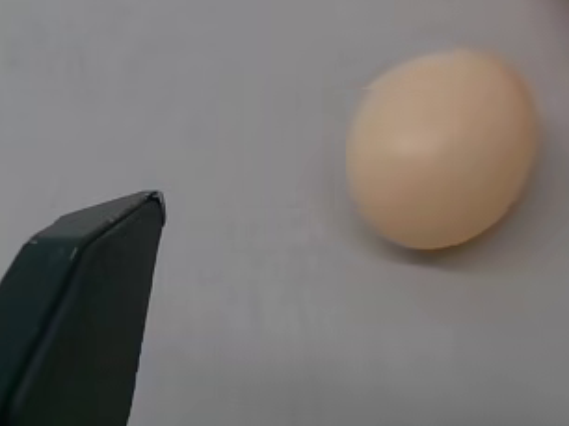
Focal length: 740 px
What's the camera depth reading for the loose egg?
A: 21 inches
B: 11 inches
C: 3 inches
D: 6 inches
D
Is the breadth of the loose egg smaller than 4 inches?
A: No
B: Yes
B
